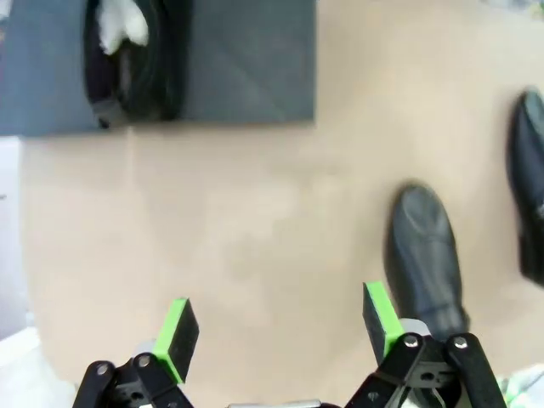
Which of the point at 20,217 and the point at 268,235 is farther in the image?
the point at 20,217

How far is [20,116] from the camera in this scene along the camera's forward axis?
297 millimetres

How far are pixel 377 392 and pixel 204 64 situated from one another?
296 millimetres

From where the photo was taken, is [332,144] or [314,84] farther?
[332,144]

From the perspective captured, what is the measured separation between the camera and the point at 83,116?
0.294 metres

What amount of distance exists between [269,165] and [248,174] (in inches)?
1.00

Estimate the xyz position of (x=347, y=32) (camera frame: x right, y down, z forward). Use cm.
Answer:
(9.2, -22.0, 33.3)

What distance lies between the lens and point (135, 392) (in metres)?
0.085

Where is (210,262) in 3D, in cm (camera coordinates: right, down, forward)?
(-7.4, 6.2, 35.5)

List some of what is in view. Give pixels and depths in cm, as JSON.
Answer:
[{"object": "stand", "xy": [246, 60], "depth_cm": 27.1}]

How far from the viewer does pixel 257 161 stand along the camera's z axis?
347mm

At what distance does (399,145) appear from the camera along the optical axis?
13.17 inches

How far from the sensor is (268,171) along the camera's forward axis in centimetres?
34.6

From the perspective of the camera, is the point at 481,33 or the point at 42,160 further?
the point at 42,160

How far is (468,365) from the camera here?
0.236 ft

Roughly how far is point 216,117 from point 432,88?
263 millimetres

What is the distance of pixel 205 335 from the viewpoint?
1.180 ft

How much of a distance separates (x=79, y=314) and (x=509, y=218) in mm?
618
